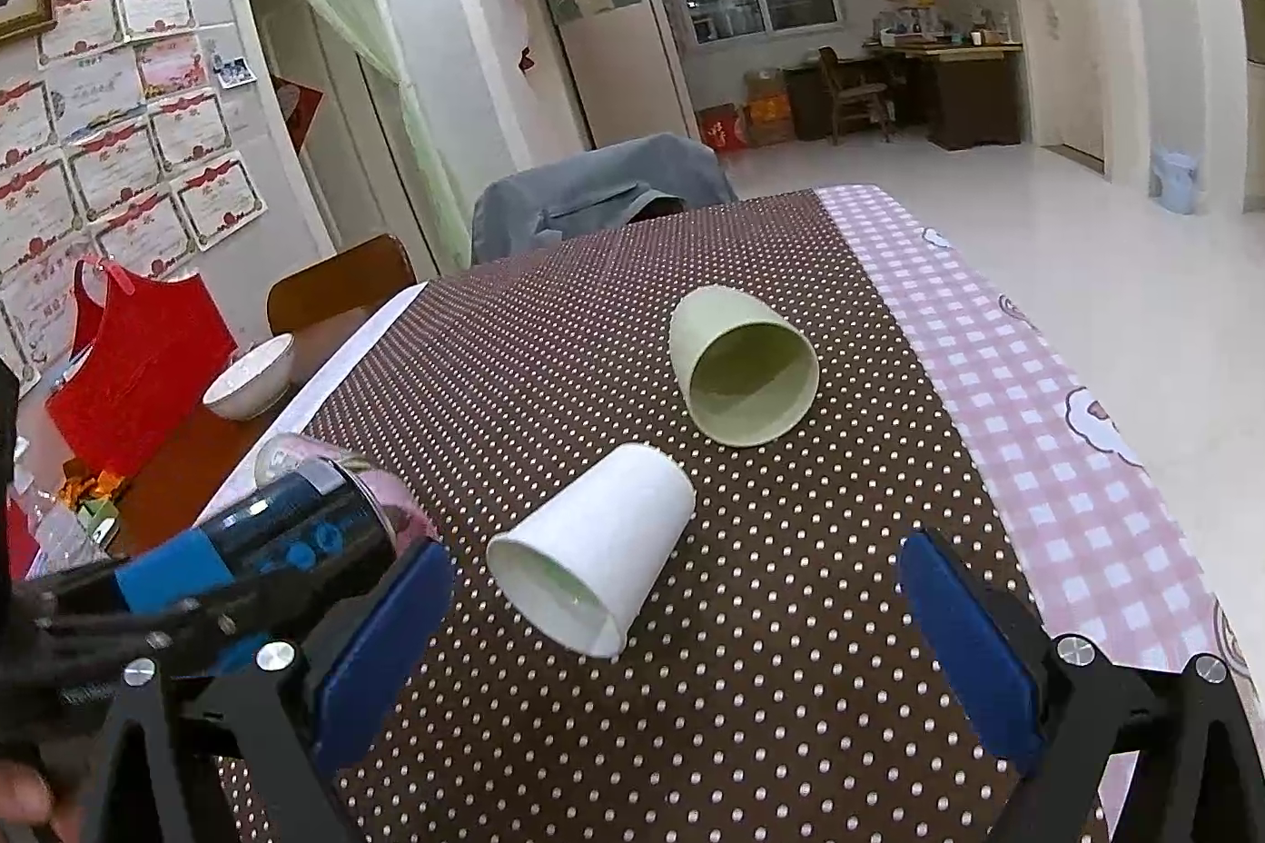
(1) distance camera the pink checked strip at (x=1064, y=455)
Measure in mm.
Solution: 248 mm or so.
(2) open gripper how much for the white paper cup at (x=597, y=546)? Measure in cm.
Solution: My estimate is 5.9 cm.
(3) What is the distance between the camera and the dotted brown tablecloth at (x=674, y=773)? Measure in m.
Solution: It's roughly 0.177 m from the lens.
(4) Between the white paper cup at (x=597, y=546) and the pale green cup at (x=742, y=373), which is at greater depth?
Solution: The pale green cup sits farther back.
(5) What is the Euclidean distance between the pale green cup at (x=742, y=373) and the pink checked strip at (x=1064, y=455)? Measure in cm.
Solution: Estimated: 20.7 cm.
